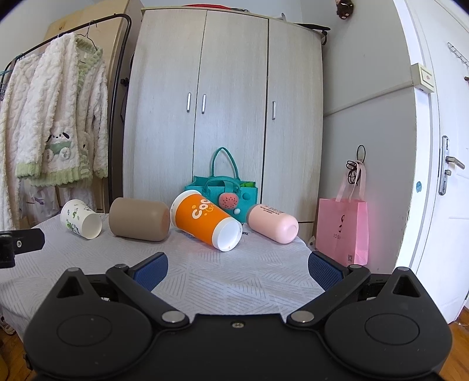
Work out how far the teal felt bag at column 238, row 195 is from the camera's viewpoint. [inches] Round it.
I'd say 34 in.
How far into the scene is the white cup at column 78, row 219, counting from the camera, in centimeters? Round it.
Maybe 33 cm.
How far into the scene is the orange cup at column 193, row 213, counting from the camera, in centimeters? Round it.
39 cm or so.
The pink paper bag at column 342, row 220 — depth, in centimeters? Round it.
Somewhere near 86 cm.
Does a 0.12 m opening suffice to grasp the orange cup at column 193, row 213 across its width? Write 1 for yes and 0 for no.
1
